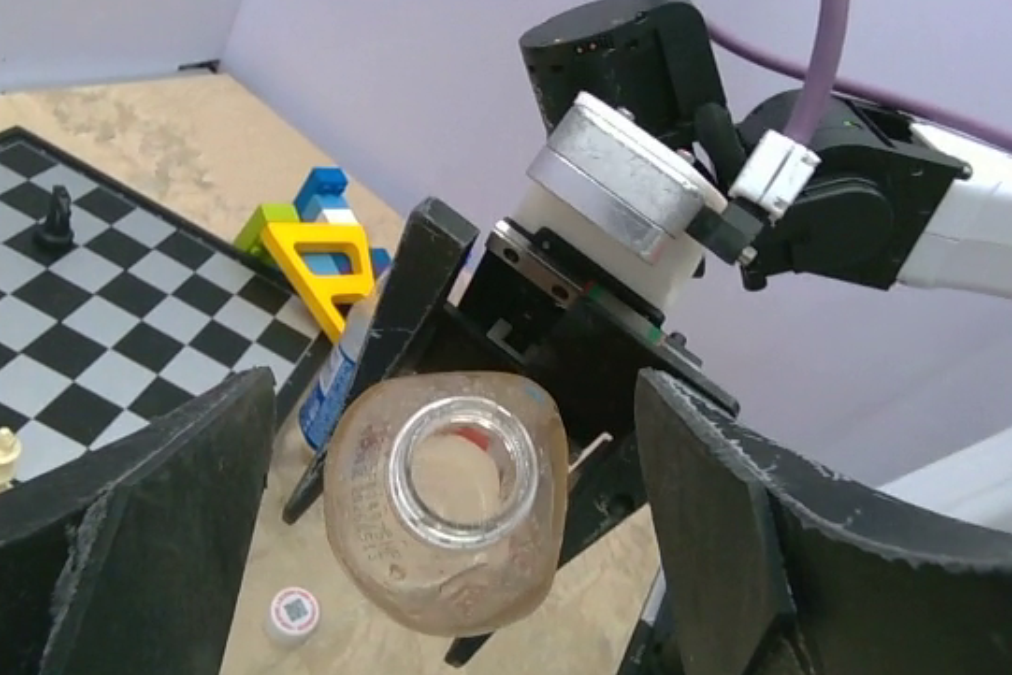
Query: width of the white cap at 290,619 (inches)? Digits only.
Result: 1.1
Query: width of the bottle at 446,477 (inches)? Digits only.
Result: 2.2
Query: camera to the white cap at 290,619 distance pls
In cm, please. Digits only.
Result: 41.0
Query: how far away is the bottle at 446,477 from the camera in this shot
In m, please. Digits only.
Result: 0.156
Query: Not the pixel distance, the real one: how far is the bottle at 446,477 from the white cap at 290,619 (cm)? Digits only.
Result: 31.5
